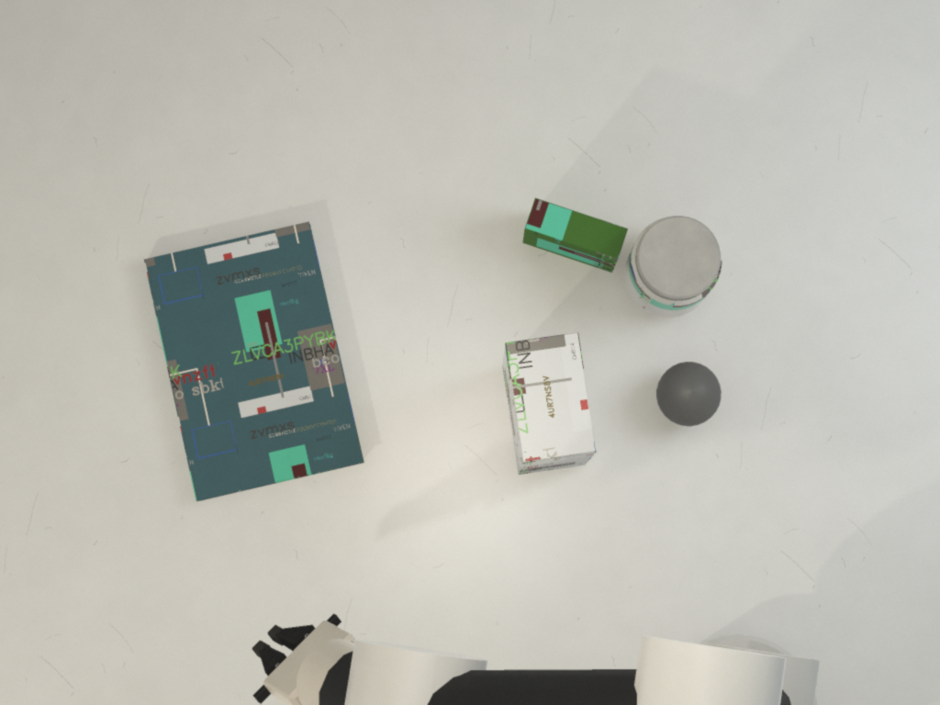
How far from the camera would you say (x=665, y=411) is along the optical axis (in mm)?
1733

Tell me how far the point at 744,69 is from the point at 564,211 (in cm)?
23.3

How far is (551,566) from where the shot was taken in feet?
5.757

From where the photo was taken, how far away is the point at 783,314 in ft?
5.844

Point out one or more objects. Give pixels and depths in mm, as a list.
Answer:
- jar (673, 266): 1686 mm

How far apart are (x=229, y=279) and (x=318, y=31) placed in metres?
0.244

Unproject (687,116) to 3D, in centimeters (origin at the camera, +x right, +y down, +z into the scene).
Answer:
(19.7, -21.5, 180.3)

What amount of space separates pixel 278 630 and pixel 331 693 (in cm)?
16.2

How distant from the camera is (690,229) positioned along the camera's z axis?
1.690 meters

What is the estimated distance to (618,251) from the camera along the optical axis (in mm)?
1717

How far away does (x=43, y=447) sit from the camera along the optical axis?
1.769 metres

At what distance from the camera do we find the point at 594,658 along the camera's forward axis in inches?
68.70

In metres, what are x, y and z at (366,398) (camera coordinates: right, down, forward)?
(-0.092, 0.041, 1.773)

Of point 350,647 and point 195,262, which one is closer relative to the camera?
point 350,647

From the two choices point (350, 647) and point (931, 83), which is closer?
point (350, 647)

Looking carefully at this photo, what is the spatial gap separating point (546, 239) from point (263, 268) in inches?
10.07

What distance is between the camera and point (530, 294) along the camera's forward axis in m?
1.784
